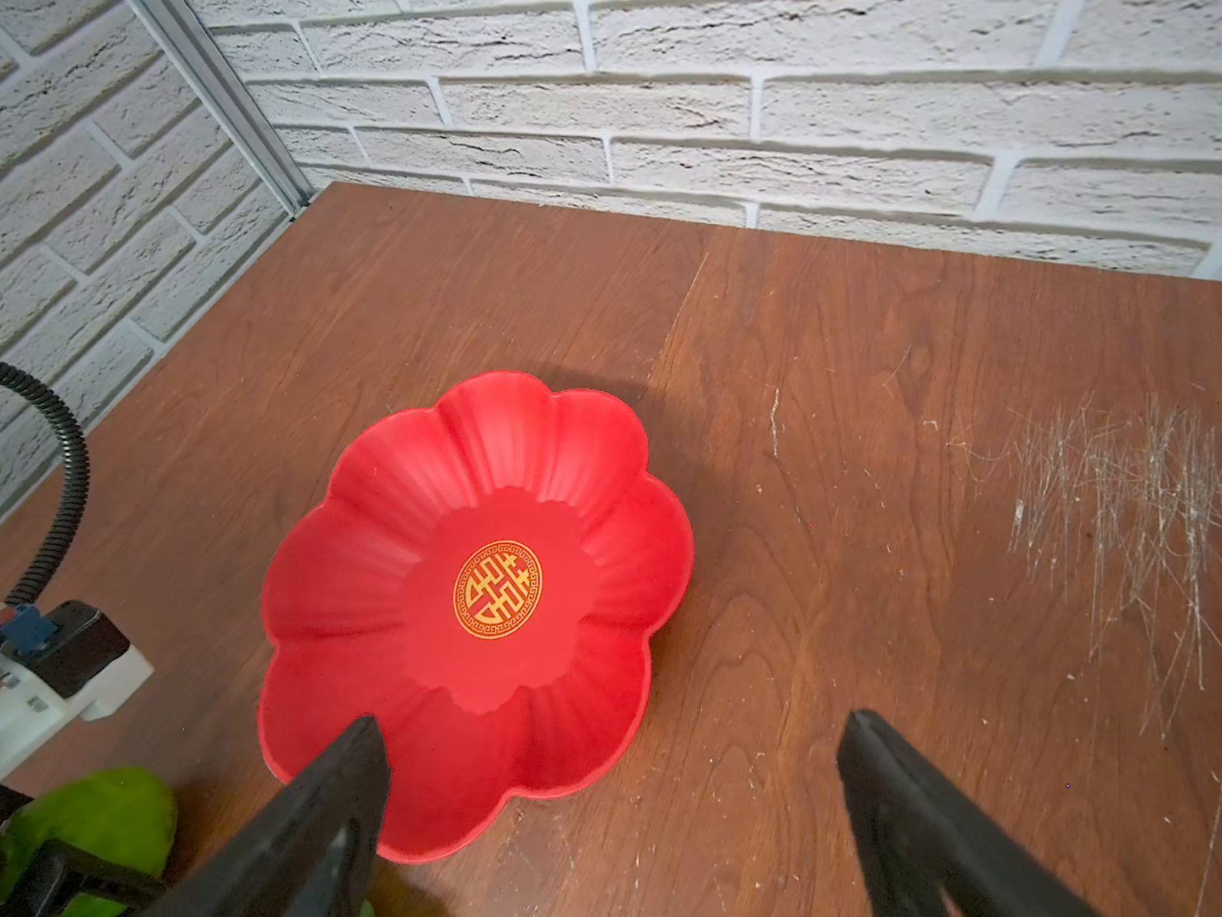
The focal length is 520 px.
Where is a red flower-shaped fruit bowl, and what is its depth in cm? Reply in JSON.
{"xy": [476, 584], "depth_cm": 34.0}
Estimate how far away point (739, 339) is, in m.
0.402
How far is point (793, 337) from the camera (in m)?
0.392
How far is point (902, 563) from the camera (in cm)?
29.4
